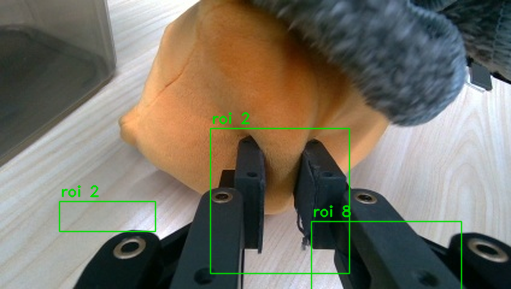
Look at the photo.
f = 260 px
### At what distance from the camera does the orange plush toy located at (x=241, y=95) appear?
87 mm

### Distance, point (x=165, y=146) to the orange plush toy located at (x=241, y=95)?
51 mm

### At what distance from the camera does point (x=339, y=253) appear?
73 mm

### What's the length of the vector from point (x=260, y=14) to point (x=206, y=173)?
68 mm

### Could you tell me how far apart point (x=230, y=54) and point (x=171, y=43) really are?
36 mm

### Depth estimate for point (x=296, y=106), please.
91 mm

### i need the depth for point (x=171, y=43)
106 mm

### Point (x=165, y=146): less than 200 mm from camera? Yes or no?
yes

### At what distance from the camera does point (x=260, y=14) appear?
79 mm

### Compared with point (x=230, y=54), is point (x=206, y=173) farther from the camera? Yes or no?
yes

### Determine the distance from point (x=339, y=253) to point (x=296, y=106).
48 mm

